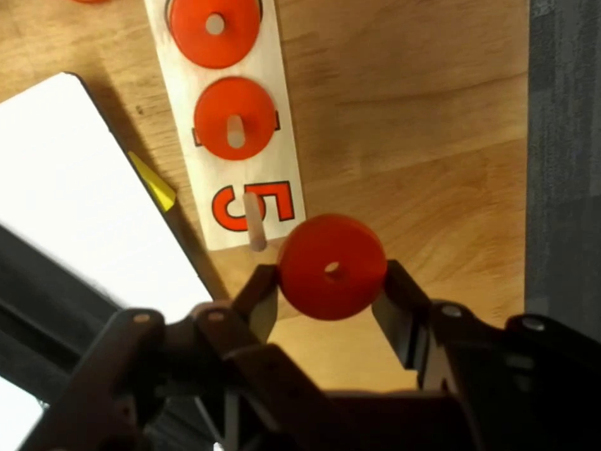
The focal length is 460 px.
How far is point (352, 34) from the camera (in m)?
0.215
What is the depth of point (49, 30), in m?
0.206
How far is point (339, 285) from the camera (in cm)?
15.4
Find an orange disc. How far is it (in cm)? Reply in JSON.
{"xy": [332, 264], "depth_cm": 15.3}
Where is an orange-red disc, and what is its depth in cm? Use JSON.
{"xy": [234, 96], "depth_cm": 20.1}
